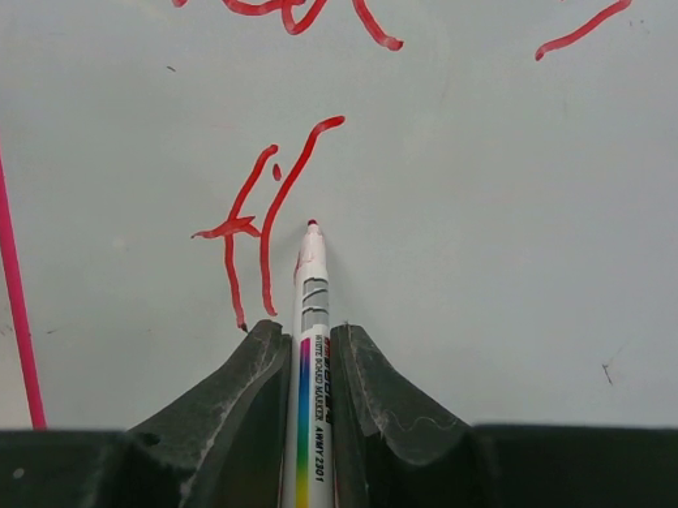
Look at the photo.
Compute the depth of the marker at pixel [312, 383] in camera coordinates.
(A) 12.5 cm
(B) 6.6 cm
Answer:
(A) 12.5 cm
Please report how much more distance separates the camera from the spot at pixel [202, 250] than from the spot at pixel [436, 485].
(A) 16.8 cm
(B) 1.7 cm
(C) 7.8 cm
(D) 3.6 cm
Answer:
(A) 16.8 cm
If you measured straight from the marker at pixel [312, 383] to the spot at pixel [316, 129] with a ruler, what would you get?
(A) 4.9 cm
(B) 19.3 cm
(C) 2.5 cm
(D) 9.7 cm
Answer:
(D) 9.7 cm
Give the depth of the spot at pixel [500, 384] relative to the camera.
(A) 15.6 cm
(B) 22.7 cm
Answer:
(B) 22.7 cm
